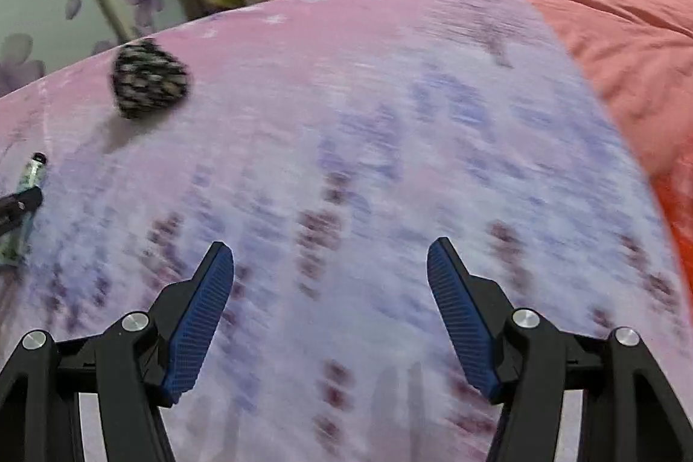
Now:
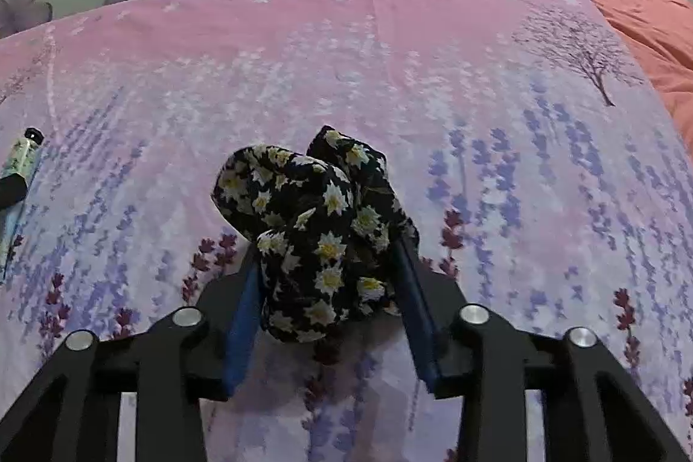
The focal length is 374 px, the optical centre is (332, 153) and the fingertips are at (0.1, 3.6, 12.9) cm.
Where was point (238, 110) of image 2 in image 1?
[185, 125]
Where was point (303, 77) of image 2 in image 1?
[235, 93]
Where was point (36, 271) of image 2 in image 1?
[41, 268]
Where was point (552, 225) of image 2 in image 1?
[428, 175]
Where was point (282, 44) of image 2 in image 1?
[223, 69]
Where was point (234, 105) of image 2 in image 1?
[182, 122]
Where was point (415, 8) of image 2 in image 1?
[334, 19]
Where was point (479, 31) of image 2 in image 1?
[384, 27]
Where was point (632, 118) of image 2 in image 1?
[530, 74]
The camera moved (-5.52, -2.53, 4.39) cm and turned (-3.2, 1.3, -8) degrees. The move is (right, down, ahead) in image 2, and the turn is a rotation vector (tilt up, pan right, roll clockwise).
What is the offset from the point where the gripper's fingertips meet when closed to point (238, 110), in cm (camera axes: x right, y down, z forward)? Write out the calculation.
Match in image 1: (185, 125)
Lens distortion: too large to triangulate
Estimated depth ≈ 21.7 cm
Right of the camera ≈ -5.6 cm
Down from the camera ≈ -2.6 cm
Offset = (right, down, depth) − fingertips = (-5.6, -2.6, 21.7) − (0.1, 3.6, 12.9) = (-5.7, -6.2, 8.8) cm
Between the fingers? no
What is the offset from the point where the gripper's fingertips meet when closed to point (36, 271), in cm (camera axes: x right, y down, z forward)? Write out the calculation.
Match in image 1: (41, 268)
Lens distortion: too large to triangulate
Estimated depth ≈ 15.3 cm
Right of the camera ≈ -16.7 cm
Down from the camera ≈ 6.7 cm
Offset = (right, down, depth) − fingertips = (-16.7, 6.7, 15.3) − (0.1, 3.6, 12.9) = (-16.8, 3.1, 2.4) cm
Between the fingers? no
